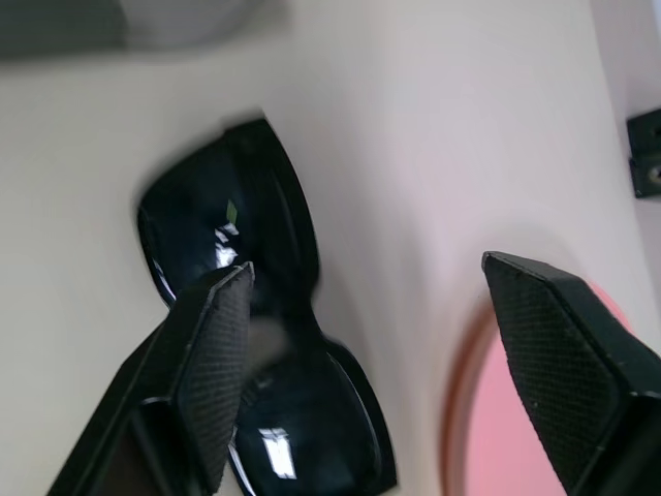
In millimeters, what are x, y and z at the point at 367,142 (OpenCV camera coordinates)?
(20, -48, 188)

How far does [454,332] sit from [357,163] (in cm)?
9.8

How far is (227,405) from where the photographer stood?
77mm

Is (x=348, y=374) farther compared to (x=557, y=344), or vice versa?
(x=348, y=374)

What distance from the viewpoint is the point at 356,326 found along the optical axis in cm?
17.1

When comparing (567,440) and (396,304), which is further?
(396,304)

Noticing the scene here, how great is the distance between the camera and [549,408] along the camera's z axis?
0.239ft

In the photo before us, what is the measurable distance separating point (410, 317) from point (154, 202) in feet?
0.407

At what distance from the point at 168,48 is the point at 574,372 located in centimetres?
14.8

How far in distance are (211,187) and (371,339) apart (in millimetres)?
96

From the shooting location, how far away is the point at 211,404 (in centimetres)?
6.9

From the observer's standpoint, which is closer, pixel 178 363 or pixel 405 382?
pixel 178 363

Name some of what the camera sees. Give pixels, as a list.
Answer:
- glasses (302, 322)

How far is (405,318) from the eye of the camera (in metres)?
0.188

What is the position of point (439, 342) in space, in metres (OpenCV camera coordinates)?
(0.056, 0.048, 0.198)

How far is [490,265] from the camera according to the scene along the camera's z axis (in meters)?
0.101

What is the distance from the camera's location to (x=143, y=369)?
6.2 cm

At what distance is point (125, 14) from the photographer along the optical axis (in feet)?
0.431
